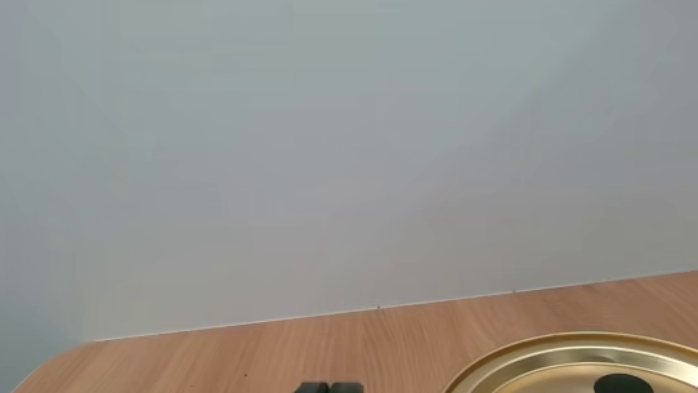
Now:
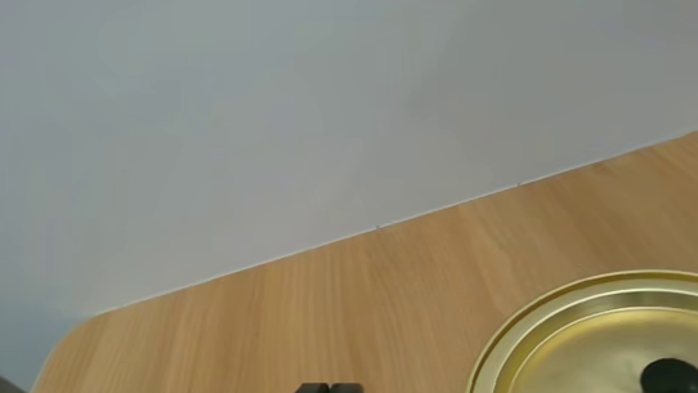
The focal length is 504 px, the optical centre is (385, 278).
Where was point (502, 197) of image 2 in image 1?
[495, 299]
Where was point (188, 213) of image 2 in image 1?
[211, 259]
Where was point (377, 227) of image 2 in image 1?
[377, 308]
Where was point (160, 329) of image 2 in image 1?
[152, 360]
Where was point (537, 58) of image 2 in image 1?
[537, 182]
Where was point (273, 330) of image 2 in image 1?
[261, 374]
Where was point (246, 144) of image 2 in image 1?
[279, 207]
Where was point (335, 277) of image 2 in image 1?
[330, 340]
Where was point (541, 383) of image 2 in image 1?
out of view
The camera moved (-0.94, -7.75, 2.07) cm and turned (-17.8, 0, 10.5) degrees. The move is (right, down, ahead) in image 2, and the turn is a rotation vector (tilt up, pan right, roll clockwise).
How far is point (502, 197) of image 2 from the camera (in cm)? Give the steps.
Same point in image 1: (495, 299)
Lens distortion: small
With the camera's turn undone = (495, 299) rotated by (17.8, 0, -10.5) degrees = (487, 118)
Parallax in y = 118 - 197 = -79 px
Pixels from centre = 118 - 278 = -160 px
Depth = (focal length × move down - pixels from centre × move ahead) / parallax = (504 × (-7.75) - (-160) × 2.07) / (-79) = (-3906 - (-331.2)) / (-79) = -3574.8 / (-79) = 45.3 cm
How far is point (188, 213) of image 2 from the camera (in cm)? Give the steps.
Same point in image 1: (211, 259)
Lens distortion: small
With the camera's turn undone = (211, 259) rotated by (17.8, 0, -10.5) degrees = (186, 131)
Parallax in y = 131 - 213 = -82 px
Pixels from centre = 131 - 278 = -147 px
Depth = (focal length × move down - pixels from centre × move ahead) / parallax = (504 × (-7.75) - (-147) × 2.07) / (-82) = (-3906 - (-304.29)) / (-82) = -3601.71 / (-82) = 43.9 cm
